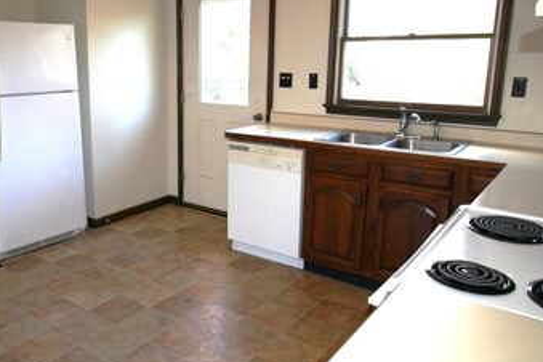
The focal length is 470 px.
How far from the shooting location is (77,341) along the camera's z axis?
7.75 feet

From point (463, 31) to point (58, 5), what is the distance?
3083 mm

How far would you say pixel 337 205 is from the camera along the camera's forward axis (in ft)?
10.2

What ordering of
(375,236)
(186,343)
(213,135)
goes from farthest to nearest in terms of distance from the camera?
(213,135) → (375,236) → (186,343)

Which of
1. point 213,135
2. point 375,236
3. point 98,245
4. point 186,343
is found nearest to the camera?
point 186,343

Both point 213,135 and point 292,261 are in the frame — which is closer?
point 292,261

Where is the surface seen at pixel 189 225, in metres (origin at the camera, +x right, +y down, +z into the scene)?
(-0.75, 0.39, 4.12)

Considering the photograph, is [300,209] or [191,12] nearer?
[300,209]

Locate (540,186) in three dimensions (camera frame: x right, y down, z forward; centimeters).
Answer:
(111, 2, 217)

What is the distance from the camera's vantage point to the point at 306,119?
3.73 m

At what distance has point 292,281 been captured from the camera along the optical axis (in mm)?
3210

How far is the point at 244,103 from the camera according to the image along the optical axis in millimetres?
4010

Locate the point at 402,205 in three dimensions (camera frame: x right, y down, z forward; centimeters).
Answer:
(75, 14, 290)

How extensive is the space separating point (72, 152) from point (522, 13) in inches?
125

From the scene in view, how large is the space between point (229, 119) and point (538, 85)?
222 cm

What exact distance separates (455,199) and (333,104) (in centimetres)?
120

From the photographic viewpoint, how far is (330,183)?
10.1 feet

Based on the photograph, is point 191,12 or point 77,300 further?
point 191,12

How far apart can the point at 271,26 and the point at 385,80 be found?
981 mm

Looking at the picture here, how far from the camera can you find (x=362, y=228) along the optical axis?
3.05m

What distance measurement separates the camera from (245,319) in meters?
2.71

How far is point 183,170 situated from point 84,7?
1.75 meters

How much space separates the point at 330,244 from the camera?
3176mm
